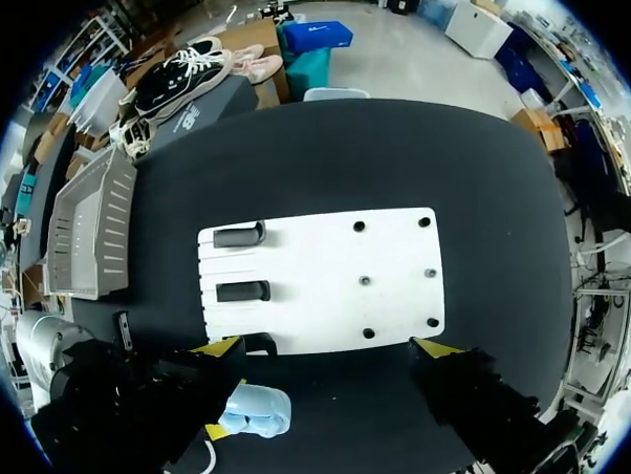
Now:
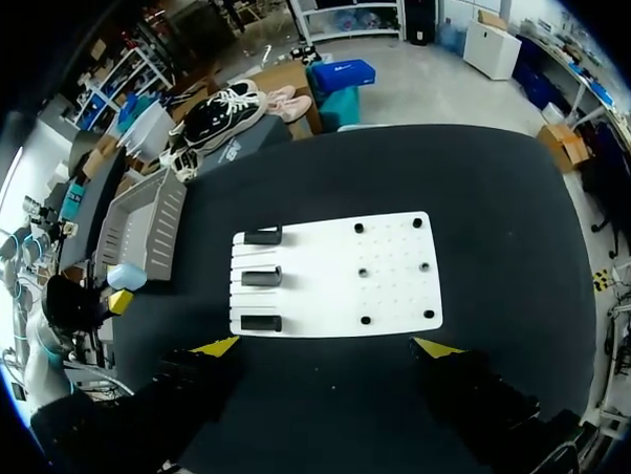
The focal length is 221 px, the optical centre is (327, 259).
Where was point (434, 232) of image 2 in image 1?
[440, 232]
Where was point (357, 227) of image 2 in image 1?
[358, 225]
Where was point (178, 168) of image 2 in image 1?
[128, 141]
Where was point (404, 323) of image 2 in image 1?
[407, 333]
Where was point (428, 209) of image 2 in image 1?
[433, 204]
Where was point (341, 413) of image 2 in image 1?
[343, 421]
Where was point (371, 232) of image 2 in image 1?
[372, 231]
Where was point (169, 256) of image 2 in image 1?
[123, 259]
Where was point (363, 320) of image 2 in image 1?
[365, 333]
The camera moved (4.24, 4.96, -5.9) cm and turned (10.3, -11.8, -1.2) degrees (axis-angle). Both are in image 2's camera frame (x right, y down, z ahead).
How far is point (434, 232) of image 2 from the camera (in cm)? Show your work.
In image 1: (440, 232)
Lens distortion: too large to triangulate
Depth by eye ~ 28.2 cm
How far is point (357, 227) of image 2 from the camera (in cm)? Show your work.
In image 1: (358, 225)
Lens distortion: small
Corrected for the turn = (358, 225) rotated by (-10.3, 11.8, 1.2) degrees = (406, 266)
Parallax in x = 406 - 357 = 49 px
Pixels from centre = 406 - 327 = 79 px
Depth = (focal length * move right - pixels from centre * move ahead) / parallax = (221 * 4.24 - 79 * (-5.9)) / 49 = (937.04 - (-466.1)) / 49 = 1403.14 / 49 = 28.6 cm
